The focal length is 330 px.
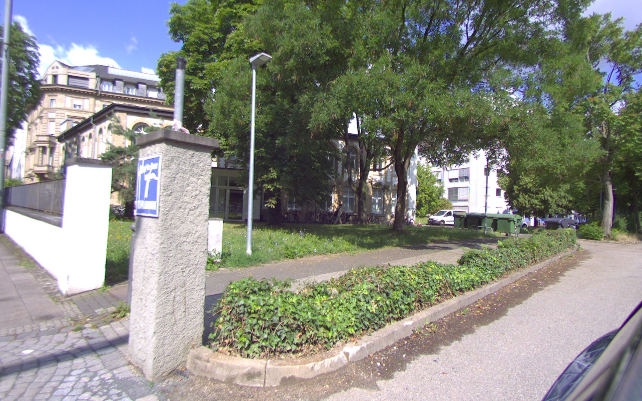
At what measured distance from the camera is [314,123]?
8.70 m

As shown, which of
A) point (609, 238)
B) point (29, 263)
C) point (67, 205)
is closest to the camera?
point (67, 205)

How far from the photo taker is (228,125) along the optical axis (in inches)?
530

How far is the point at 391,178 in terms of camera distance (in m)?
30.8

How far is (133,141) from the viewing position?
1937 centimetres

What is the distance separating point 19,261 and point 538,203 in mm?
41544

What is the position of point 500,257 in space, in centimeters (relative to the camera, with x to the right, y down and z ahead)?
(395, 125, 713)

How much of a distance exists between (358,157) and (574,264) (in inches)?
820

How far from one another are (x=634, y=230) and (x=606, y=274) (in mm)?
24063

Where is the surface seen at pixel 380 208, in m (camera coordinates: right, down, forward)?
(5.95, 1.03, 31.19)

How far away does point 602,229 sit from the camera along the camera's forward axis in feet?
70.1

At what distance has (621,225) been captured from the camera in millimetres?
23396

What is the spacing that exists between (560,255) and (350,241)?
7091mm

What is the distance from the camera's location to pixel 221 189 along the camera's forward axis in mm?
25850

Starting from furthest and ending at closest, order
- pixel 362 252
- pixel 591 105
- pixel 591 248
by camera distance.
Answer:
pixel 591 105, pixel 591 248, pixel 362 252

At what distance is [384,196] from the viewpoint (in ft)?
101

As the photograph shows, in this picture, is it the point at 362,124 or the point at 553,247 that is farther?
the point at 553,247

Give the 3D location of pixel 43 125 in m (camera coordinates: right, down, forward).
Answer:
(-37.40, -9.44, 45.41)

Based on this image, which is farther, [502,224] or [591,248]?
[502,224]

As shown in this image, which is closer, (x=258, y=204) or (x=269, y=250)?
(x=269, y=250)

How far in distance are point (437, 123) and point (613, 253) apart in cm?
1170

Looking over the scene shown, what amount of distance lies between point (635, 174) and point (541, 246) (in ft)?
75.2

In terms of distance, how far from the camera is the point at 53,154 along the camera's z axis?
1764 inches
